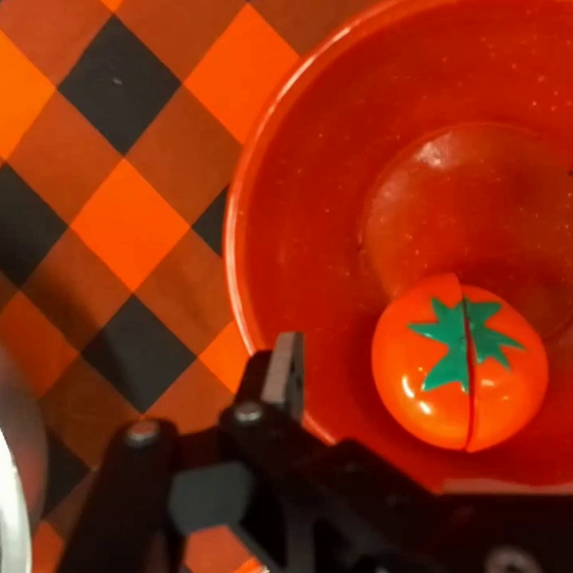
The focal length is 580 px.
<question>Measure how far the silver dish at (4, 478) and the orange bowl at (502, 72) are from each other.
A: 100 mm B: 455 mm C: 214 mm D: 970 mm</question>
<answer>C</answer>
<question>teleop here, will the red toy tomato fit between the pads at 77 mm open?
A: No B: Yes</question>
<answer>B</answer>
